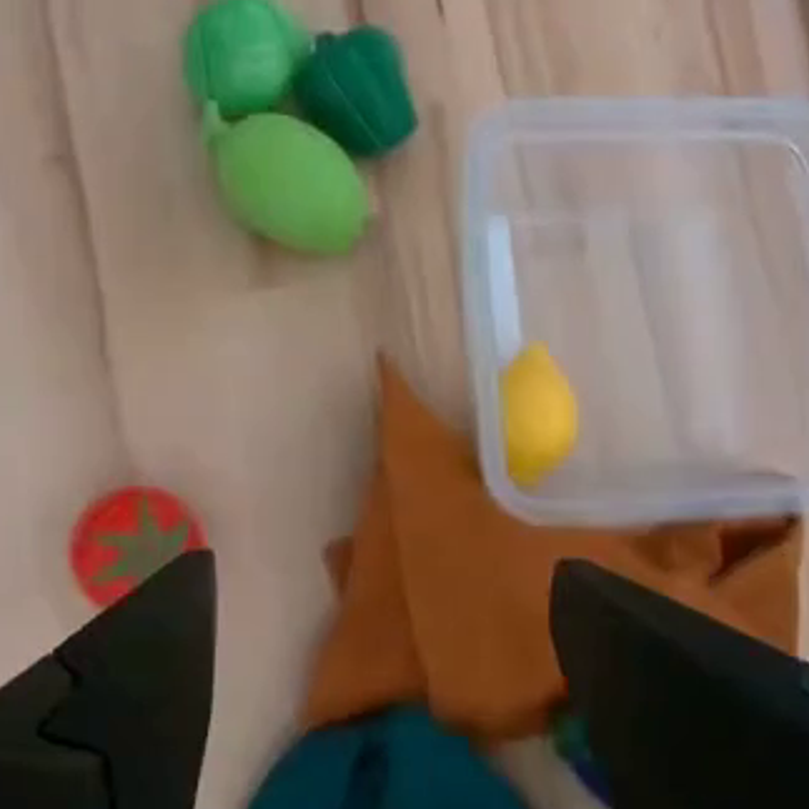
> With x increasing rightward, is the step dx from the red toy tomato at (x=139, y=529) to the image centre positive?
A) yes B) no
A
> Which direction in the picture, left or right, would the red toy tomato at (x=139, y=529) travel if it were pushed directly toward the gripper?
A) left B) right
B
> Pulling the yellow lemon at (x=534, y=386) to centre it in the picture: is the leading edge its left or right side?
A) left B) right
A
